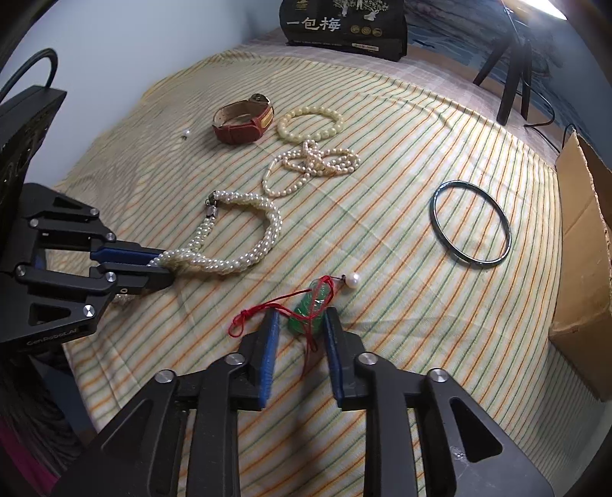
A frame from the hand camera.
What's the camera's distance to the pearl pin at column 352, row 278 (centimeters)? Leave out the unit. 12.1
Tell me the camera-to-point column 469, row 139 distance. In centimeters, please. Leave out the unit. 16.5
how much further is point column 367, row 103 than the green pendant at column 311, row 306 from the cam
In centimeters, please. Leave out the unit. 7.9
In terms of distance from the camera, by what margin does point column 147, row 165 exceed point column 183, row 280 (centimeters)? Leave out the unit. 6.1
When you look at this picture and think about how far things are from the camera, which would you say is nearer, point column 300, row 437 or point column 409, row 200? point column 300, row 437
